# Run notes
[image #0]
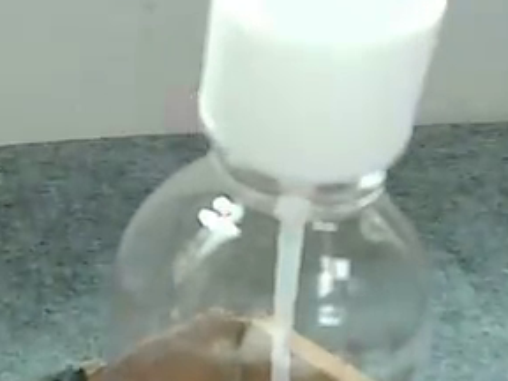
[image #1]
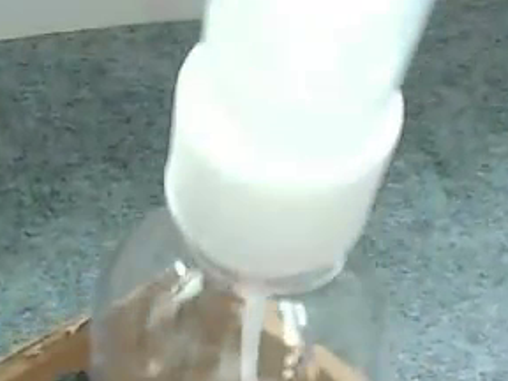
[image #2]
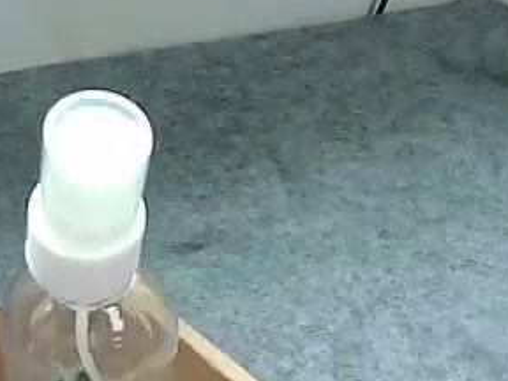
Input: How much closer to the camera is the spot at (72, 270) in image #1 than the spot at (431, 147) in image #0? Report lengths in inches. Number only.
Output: 5.5
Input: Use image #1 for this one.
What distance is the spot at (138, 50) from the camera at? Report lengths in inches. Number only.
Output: 12.3
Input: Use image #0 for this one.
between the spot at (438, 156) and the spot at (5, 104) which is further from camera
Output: spot at (438, 156)
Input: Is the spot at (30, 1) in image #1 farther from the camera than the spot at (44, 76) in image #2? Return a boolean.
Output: false
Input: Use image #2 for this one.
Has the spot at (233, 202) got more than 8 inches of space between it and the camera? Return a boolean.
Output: true
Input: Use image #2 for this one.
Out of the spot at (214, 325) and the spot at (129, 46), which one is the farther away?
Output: spot at (129, 46)
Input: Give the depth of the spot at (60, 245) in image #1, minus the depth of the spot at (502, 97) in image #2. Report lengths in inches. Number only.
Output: -7.8
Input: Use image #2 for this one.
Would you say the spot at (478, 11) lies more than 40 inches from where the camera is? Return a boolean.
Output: false
